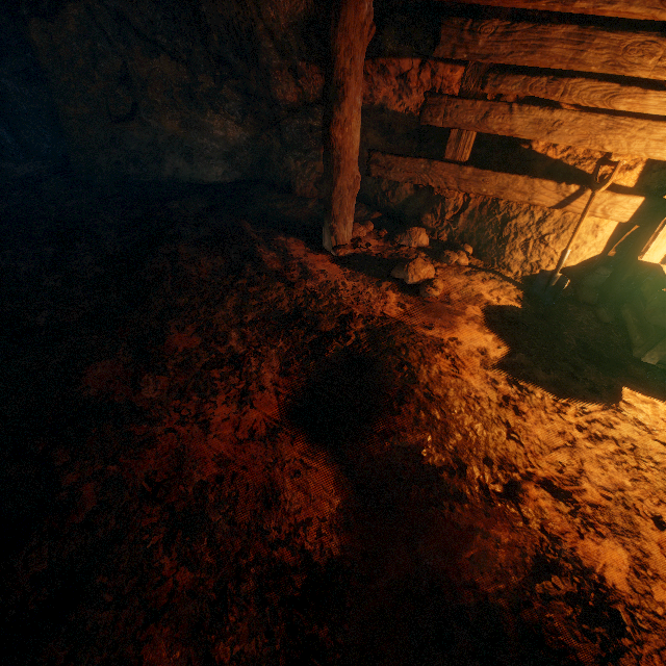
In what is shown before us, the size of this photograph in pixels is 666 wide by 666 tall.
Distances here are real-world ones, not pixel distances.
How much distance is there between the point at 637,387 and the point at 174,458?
360 cm

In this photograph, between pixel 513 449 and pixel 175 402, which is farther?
pixel 175 402

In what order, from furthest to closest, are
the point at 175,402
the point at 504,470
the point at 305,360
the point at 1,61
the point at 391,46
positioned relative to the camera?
the point at 1,61 → the point at 391,46 → the point at 305,360 → the point at 175,402 → the point at 504,470

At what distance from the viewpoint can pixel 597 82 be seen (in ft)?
8.31

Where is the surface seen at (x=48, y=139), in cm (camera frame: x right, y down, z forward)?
(-445, -302, 521)

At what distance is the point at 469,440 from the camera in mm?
2262

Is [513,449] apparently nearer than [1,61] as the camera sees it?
Yes

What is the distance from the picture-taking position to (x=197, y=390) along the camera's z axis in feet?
8.55

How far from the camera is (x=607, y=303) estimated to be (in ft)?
11.1

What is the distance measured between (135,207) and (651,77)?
17.5 ft

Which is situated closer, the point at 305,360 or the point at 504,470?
the point at 504,470

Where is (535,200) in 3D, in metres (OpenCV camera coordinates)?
(1.94, -1.27, 3.19)

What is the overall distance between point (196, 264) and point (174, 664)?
304cm

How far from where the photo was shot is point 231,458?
2281mm

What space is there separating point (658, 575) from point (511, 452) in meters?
0.87

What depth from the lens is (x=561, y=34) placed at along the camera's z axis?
2.42 metres

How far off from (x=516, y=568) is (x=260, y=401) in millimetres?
1894

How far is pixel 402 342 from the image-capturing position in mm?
2871

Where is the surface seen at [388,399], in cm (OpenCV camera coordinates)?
(41, 49, 246)

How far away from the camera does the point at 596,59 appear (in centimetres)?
245

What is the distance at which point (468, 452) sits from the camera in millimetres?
2219

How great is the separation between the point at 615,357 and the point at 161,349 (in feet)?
12.9

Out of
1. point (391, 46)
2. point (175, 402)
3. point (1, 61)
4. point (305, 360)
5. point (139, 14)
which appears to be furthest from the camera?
point (1, 61)
